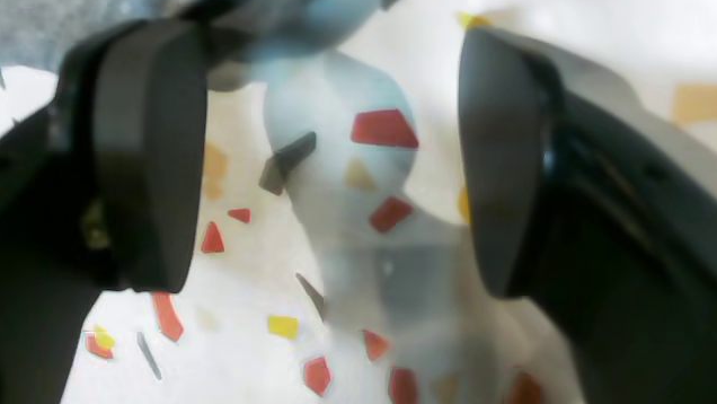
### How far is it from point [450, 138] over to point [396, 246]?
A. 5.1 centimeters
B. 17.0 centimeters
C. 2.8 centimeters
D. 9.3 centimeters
C

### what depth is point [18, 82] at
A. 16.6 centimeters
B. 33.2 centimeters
A

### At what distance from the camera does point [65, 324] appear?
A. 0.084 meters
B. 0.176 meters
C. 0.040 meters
A

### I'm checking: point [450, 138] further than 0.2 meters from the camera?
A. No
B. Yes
A

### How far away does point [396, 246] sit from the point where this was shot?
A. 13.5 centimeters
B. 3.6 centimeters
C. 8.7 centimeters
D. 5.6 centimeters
A

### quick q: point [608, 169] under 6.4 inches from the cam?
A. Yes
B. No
A

